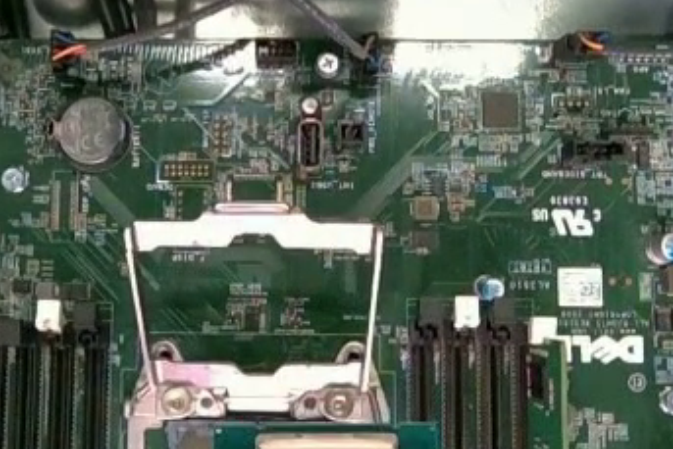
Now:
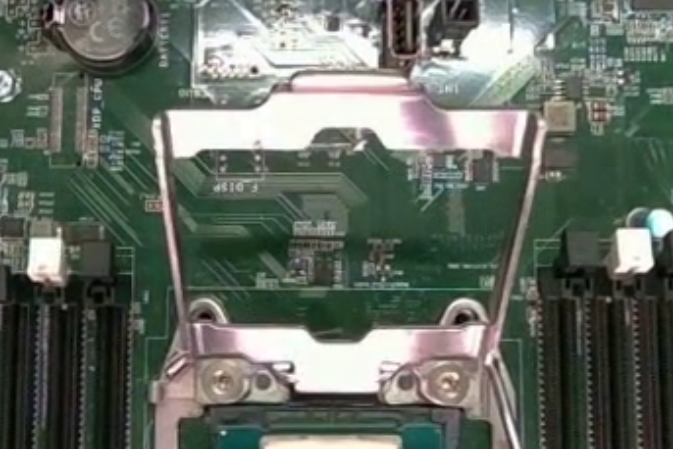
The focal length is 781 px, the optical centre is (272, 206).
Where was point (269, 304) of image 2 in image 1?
[211, 345]
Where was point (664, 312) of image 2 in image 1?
[495, 353]
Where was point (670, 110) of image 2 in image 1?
[508, 203]
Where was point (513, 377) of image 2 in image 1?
[388, 399]
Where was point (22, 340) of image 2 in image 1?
[30, 370]
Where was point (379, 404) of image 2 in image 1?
[289, 419]
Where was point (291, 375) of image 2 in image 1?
[226, 398]
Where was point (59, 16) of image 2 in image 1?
[58, 130]
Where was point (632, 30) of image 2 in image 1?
[483, 142]
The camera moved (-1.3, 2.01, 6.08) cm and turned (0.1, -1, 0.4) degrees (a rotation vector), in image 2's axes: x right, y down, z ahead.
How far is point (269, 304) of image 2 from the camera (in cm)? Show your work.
Match in image 1: (211, 345)
Lens distortion: small
Without the rotation = (211, 345) rotated by (-0.1, 1, -0.4) degrees = (226, 347)
Shift in x = 226 - 269 = -43 px
Pixels from centre = 226 - 272 = -46 px
Depth = (focal length * move right - pixels from centre * move ahead) / shift = (781 * (-1.3) - (-46) * 6.08) / (-43) = (-1015.3 - (-279.68)) / (-43) = -735.62 / (-43) = 17.1 cm
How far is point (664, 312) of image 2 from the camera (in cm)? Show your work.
Match in image 1: (495, 353)
Lens distortion: small
Without the rotation = (495, 353) rotated by (-0.1, 1, -0.4) degrees = (511, 354)
Shift in x = 511 - 664 = -153 px
Pixels from centre = 511 - 272 = 239 px
Depth = (focal length * move right - pixels from centre * move ahead) / shift = (781 * (-1.3) - 239 * 6.08) / (-153) = (-1015.3 - 1453.12) / (-153) = -2468.42 / (-153) = 16.1 cm
